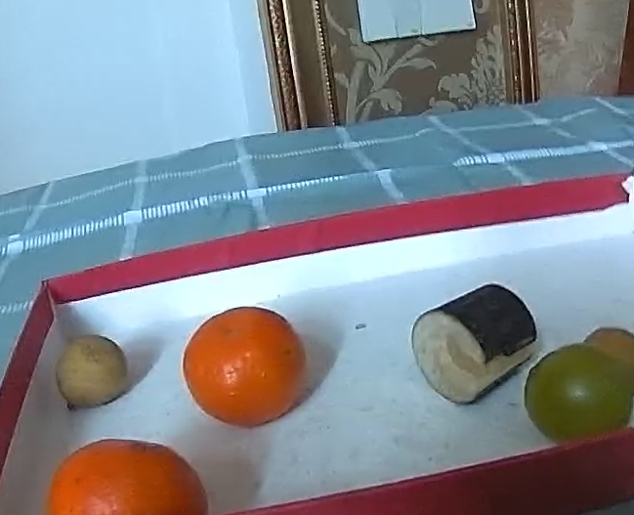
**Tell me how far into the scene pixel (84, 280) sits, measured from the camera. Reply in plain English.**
That's 34.0 centimeters.

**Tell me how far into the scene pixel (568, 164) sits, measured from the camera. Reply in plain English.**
That's 50.8 centimeters.

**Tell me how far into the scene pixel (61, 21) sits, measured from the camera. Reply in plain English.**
That's 82.8 centimeters.

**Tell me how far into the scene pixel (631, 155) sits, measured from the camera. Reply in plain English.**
That's 52.2 centimeters.

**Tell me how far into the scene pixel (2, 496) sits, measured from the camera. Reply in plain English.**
That's 21.4 centimeters.

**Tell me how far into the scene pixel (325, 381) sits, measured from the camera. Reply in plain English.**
That's 28.1 centimeters.

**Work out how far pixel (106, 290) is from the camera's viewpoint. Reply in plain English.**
Close to 34.2 centimeters.

